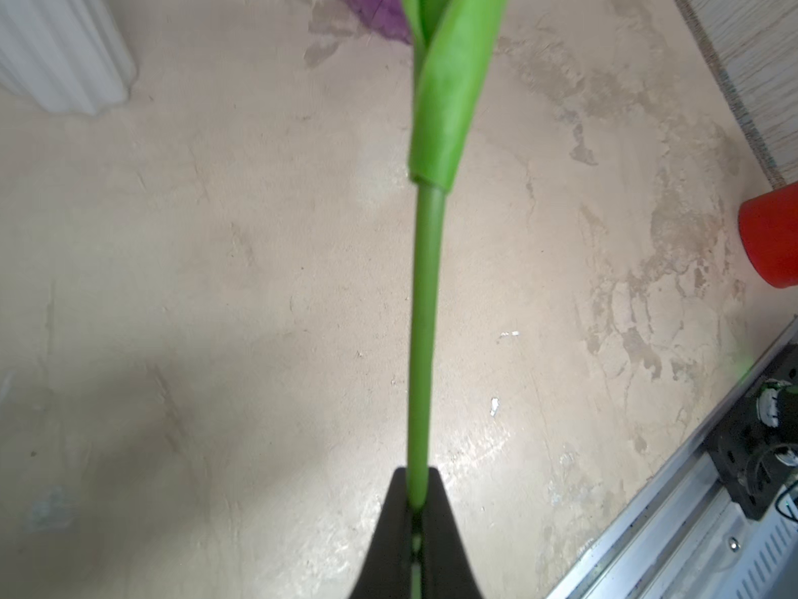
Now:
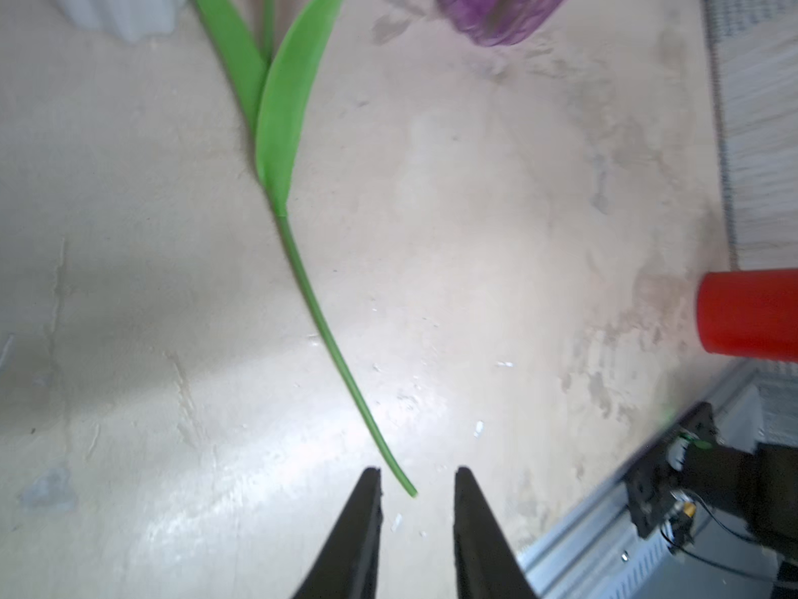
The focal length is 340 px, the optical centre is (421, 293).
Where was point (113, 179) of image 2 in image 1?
[88, 224]
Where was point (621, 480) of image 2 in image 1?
[701, 450]
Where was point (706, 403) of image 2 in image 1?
[795, 345]
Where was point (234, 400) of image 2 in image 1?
[217, 404]
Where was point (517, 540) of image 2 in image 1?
[575, 532]
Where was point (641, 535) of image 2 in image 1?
[750, 516]
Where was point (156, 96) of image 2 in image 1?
[118, 152]
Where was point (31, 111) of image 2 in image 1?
[19, 184]
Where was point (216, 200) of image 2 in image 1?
[179, 225]
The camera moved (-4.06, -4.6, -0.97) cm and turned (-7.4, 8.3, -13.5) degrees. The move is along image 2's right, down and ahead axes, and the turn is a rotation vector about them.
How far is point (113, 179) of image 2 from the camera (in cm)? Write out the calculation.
In image 1: (88, 224)
Lens distortion: small
With the camera's turn undone = (88, 224) rotated by (7.4, -8.3, 13.5) degrees = (-10, 57)
Shift in x = -10 - 113 = -123 px
Pixels from centre = -10 - 421 = -431 px
Depth = (focal length * move right - pixels from centre * move ahead) / shift = (340 * (-4.06) - (-431) * (-0.97)) / (-123) = (-1380.4 - 418.07) / (-123) = -1798.47 / (-123) = 14.6 cm
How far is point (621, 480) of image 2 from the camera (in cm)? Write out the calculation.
In image 1: (701, 450)
Lens distortion: small, but non-square pixels can throw off triangulation
Depth: about 34.6 cm
